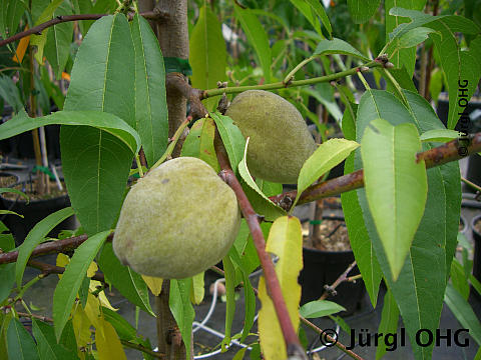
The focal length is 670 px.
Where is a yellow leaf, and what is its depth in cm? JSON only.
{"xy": [81, 326], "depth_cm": 39.4}
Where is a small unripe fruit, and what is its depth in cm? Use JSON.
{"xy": [176, 220], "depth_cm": 26.5}
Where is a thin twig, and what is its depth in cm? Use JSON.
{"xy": [337, 282], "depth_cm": 48.0}
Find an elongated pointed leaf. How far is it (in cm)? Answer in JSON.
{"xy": [98, 146], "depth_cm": 31.1}
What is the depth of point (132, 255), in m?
0.27
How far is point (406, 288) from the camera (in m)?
0.29
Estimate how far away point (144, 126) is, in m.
0.33
